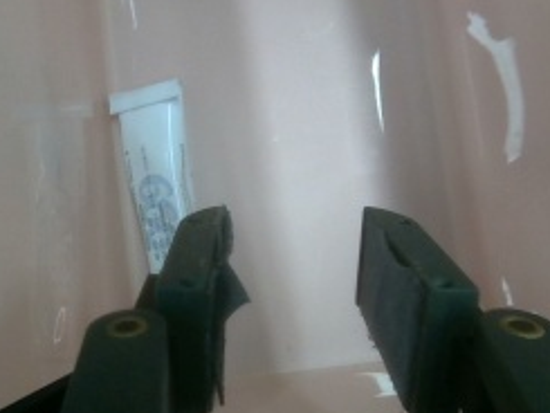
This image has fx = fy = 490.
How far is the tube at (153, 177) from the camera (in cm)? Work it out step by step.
Real size ≈ 2.2 cm
Endpoints: (128, 183), (183, 172)
Size in pixels = √((183 - 128)² + (183 - 172)²) = 56 px
Depth = focal length · real size / size in pixels = 490 · 2.2 / 56 = 19.2 cm
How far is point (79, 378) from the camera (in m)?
0.062
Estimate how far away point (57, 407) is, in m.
0.069
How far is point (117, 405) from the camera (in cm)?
5.7
